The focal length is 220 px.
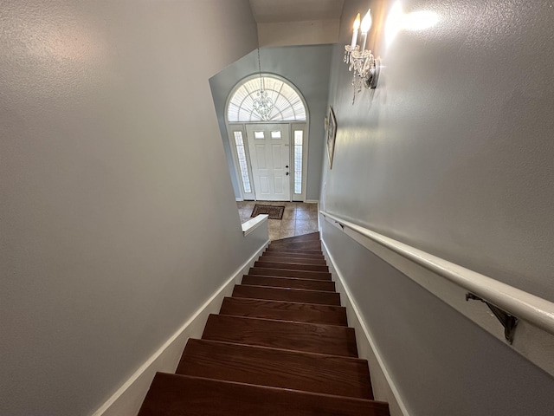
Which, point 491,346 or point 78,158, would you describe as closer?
point 491,346

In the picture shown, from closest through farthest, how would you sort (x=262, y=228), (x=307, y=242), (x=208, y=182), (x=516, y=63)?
(x=516, y=63) → (x=208, y=182) → (x=262, y=228) → (x=307, y=242)

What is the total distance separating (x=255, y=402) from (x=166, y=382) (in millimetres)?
419

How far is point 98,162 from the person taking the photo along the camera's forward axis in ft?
2.42

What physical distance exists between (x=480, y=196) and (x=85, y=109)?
42.2 inches

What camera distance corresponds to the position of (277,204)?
228 inches

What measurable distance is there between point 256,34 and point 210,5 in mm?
1527

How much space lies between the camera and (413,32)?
2.54 feet

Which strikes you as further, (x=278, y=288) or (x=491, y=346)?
(x=278, y=288)

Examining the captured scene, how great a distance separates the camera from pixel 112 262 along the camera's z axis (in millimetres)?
814

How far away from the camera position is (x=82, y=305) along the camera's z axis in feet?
2.34

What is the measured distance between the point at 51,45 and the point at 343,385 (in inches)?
63.9

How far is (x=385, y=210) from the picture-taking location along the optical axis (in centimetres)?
104

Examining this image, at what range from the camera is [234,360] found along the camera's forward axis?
1.18 metres

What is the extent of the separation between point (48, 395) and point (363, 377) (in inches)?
46.6

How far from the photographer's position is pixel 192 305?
4.46 feet

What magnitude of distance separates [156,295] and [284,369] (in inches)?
28.7

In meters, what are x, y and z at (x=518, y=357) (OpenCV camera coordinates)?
(0.41, 0.25, 0.38)

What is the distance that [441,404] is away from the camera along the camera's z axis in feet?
2.00

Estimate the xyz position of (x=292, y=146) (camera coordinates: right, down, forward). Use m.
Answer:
(0.34, -1.40, 5.09)

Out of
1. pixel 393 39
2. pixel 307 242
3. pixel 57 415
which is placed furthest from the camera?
pixel 307 242

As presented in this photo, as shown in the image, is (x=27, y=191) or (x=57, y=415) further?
(x=57, y=415)

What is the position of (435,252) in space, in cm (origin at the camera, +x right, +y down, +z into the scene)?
(44, 12, 63)
